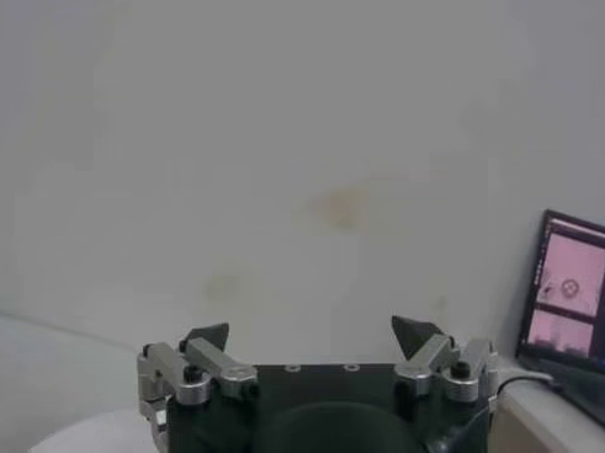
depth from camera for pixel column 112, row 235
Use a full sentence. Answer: Relative to the camera, pixel column 112, row 235 sits at a depth of 0.643 meters.
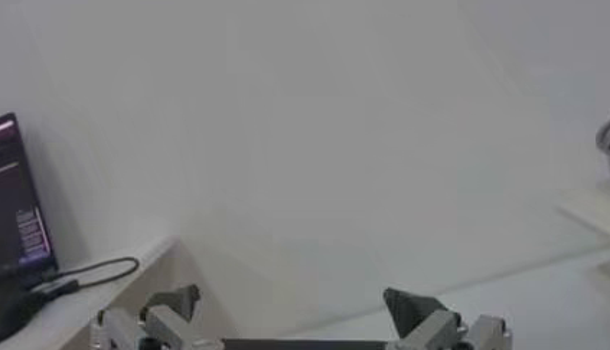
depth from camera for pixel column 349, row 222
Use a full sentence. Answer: Relative to the camera, pixel column 349, row 222 sits at a depth of 0.686 meters.
